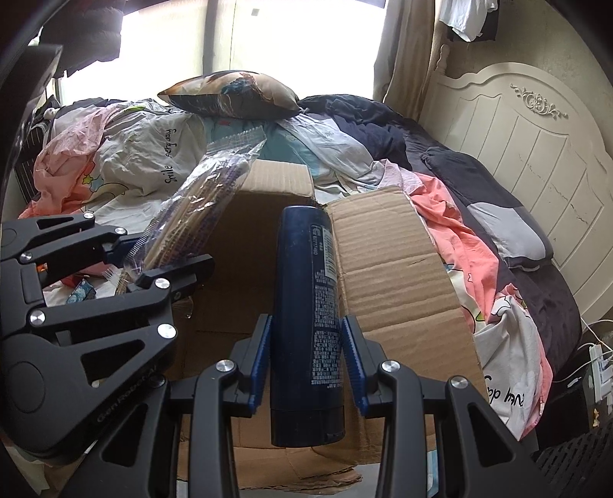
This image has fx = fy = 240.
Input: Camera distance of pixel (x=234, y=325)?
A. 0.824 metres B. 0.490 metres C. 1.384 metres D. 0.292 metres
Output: D. 0.292 metres
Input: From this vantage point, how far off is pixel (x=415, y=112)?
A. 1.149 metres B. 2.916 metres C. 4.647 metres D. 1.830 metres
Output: A. 1.149 metres
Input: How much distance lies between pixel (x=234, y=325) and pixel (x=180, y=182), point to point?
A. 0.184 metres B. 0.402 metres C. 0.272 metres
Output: B. 0.402 metres
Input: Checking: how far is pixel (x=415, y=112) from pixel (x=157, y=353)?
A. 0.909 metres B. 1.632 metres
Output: B. 1.632 metres
